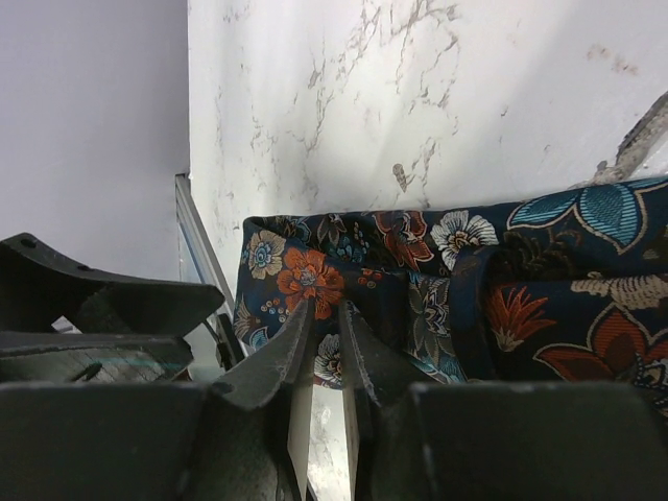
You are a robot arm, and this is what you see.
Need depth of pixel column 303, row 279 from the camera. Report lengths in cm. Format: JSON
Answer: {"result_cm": 16.0}
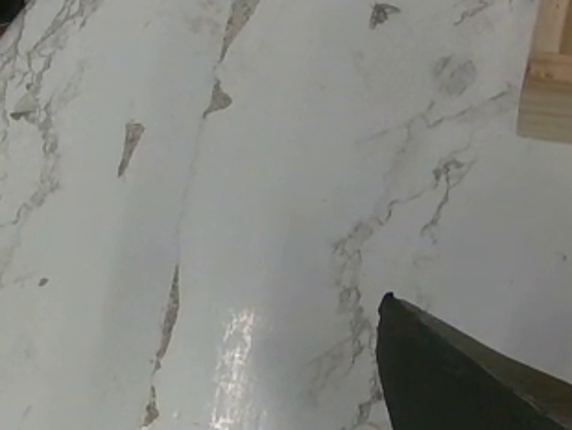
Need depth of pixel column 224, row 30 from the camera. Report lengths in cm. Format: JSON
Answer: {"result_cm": 25.6}
